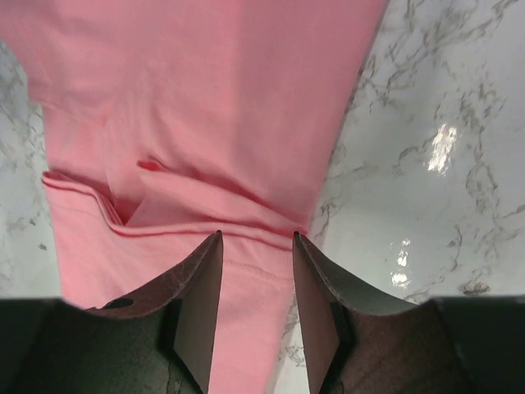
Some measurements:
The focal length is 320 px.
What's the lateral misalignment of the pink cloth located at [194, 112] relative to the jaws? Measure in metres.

0.034 metres left

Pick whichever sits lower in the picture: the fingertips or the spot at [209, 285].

the spot at [209, 285]

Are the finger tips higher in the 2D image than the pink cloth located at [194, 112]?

no

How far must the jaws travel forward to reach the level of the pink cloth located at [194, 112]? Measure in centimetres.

approx. 6.5 centimetres

